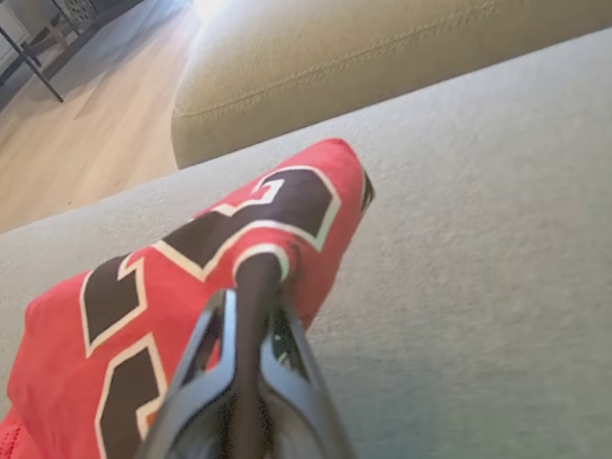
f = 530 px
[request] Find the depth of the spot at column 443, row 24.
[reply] Close to 45.8 centimetres.
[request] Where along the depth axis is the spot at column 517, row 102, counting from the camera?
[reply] 27.6 centimetres.
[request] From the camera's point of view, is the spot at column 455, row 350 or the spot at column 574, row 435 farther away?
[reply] I think the spot at column 455, row 350.
